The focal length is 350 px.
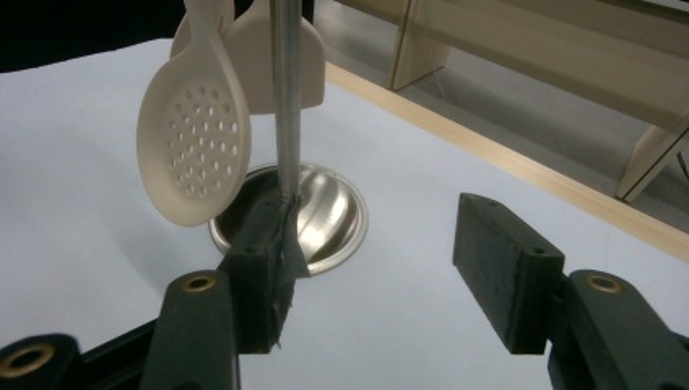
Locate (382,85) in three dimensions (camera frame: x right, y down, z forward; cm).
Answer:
(21.1, -59.9, 193.7)

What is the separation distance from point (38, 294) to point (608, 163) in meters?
2.15

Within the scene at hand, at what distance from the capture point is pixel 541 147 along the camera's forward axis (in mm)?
1777

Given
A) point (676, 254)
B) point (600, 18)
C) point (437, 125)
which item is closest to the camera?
point (676, 254)

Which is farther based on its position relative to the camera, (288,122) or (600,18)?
(600,18)

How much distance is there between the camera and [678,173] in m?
1.71

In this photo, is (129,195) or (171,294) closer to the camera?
(171,294)

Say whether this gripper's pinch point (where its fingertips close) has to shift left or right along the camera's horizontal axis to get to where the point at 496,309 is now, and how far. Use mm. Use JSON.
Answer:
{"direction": "right", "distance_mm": 26}

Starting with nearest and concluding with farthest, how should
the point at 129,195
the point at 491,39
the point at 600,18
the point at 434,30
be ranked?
the point at 129,195
the point at 600,18
the point at 491,39
the point at 434,30

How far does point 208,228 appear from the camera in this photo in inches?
12.15

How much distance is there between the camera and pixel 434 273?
30.7 cm

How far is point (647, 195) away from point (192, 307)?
2.03 metres

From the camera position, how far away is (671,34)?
3.869ft

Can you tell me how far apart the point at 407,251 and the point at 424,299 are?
0.162 feet

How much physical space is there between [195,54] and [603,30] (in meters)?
1.58

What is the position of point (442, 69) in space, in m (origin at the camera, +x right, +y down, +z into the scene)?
(0.638, -0.813, 2.282)

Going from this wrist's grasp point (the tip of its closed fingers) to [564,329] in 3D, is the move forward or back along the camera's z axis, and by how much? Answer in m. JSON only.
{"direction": "back", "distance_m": 0.045}

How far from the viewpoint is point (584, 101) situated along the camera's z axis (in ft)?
7.23

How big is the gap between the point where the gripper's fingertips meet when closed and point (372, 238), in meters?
0.22

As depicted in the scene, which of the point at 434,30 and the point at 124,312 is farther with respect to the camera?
the point at 434,30

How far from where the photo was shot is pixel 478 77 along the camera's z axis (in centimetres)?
226.7

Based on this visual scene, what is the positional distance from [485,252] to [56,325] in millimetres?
289

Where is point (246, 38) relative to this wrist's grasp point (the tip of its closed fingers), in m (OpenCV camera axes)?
(-0.076, -0.114, 0.128)

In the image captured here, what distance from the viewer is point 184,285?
67 millimetres

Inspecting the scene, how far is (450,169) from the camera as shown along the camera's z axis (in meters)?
0.42

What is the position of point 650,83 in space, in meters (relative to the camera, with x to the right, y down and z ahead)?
(1.121, -0.405, 1.282)

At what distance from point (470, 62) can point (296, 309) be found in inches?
99.48
